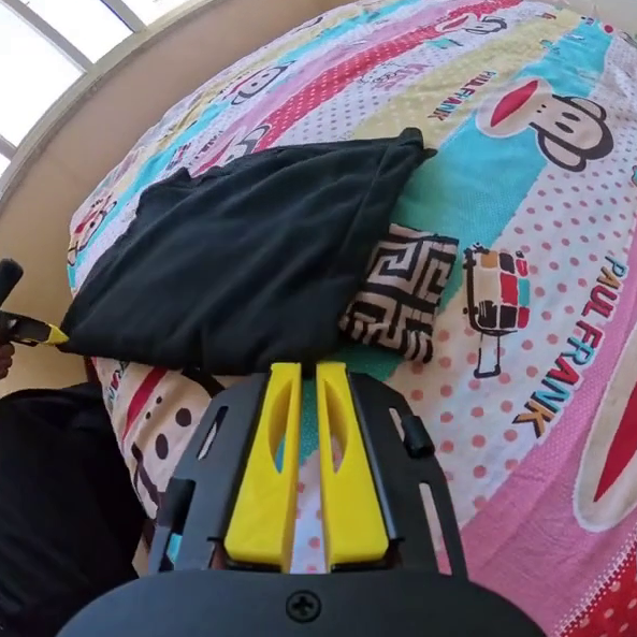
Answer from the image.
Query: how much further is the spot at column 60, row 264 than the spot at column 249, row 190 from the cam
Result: roughly 78.0 centimetres
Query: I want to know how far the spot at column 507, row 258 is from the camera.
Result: roughly 21.4 centimetres
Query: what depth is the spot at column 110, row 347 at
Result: roughly 27.6 centimetres
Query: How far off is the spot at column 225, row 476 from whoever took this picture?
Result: roughly 6.7 centimetres
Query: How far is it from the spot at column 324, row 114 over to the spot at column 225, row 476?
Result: roughly 47.0 centimetres
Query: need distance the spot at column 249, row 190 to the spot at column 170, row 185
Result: roughly 19.4 centimetres
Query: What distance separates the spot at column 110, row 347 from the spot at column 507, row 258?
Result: roughly 38.7 centimetres
